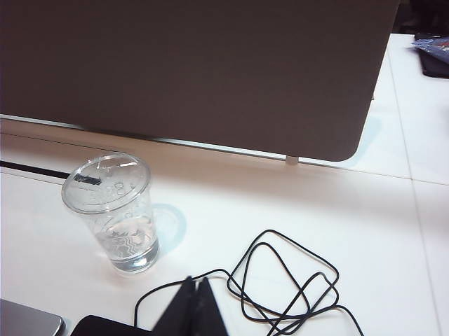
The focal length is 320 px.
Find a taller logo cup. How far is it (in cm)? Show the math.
Position in the image: (115, 209)
Edge pixels: (93, 233), (149, 189)
Size in pixels = √((149 − 93)² + (233 − 189)²) = 71 px
True size ≈ 7.9 cm
Distance from the camera = focal length × true size / size in pixels = 320 × 7.9 / 71 = 35.6 cm
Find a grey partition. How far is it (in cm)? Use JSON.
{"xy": [210, 69], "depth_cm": 47.4}
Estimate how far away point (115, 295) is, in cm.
41.0
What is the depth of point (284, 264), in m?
0.429
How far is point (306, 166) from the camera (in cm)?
57.7
